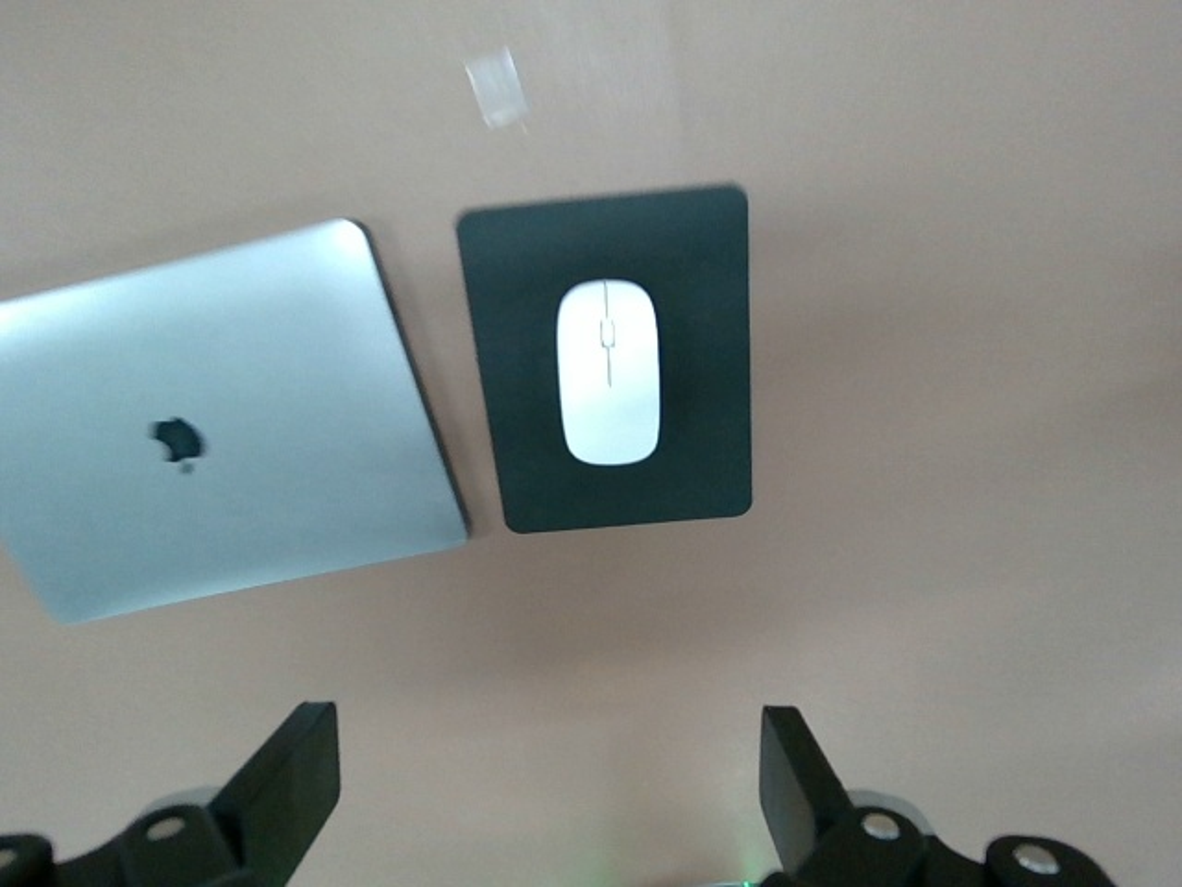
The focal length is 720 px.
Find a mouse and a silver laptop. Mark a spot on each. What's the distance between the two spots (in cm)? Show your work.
Mouse: pixel (610, 361), depth ≈ 41.5 cm
Silver laptop: pixel (215, 425), depth ≈ 43.1 cm
Gap across the image ≈ 24.2 cm
Depth gap = 43.1 - 41.5 = 1.6 cm
Straight-line distance = sqrt(gap across the image^2 + depth gap^2) = sqrt(24.2^2 + 1.6^2) = 24.3 cm
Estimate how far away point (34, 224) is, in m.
0.39
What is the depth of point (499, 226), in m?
0.40
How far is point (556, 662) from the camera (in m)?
0.52
